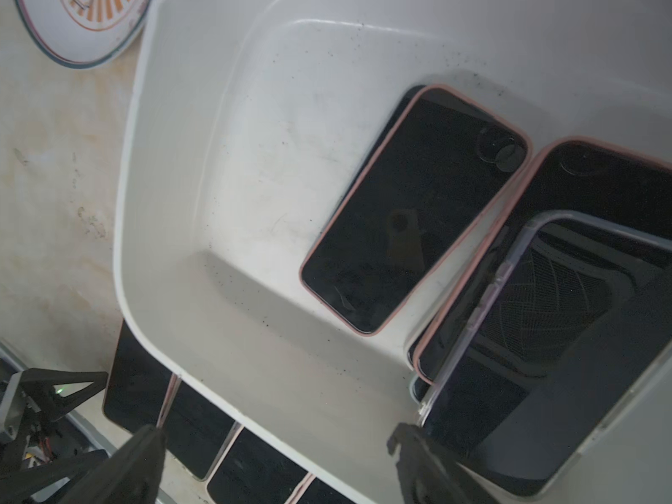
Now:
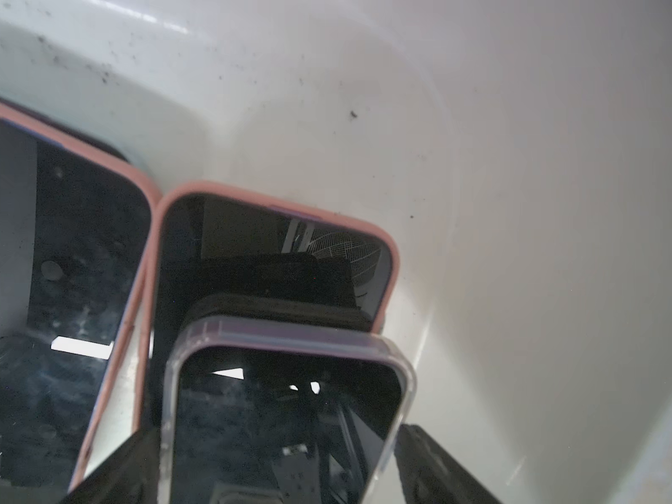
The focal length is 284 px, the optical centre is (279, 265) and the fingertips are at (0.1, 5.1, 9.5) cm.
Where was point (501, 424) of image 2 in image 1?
out of view
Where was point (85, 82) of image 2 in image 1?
[490, 95]
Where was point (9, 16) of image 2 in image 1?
[464, 65]
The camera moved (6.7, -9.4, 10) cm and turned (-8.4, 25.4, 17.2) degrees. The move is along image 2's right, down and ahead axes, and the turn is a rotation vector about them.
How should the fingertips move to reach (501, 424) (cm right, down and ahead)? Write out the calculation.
In image 1: out of view, so can't triangulate
Depth by eye: about 18.2 cm
Right of the camera: about 14.3 cm
Down from the camera: about 9.5 cm
From the fingertips = (right, down, depth) - fingertips = (14.3, 9.5, 18.2) - (0.1, 5.1, 9.5) = (14.2, 4.4, 8.7) cm
Between the fingers? no
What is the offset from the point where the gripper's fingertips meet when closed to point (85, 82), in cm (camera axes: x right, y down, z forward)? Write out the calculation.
In image 1: (490, 95)
Lens distortion: small
Corrected for the turn = (490, 95) rotated by (8.4, -25.4, -17.2) degrees = (291, 32)
Parallax in x = 291 - 85 = 206 px
Pixels from centre = 291 - 279 = 12 px
Depth = (focal length * move right - pixels from centre * move ahead) / parallax = (284 * 6.7 - 12 * 10) / 206 = (1902.8 - 120) / 206 = 1782.8 / 206 = 8.7 cm
Right of the camera: about -5.9 cm
Down from the camera: about -5.2 cm
From the fingertips = (right, down, depth) - fingertips = (-5.9, -5.2, 8.7) - (0.1, 5.1, 9.5) = (-6.0, -10.3, -0.8) cm
Between the fingers? no
